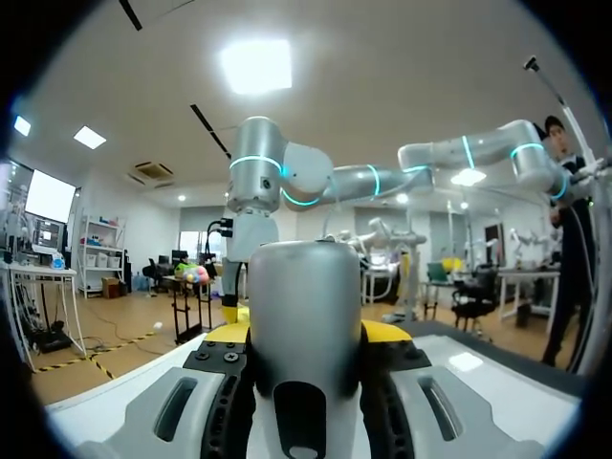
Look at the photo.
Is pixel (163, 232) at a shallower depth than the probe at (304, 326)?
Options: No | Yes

No

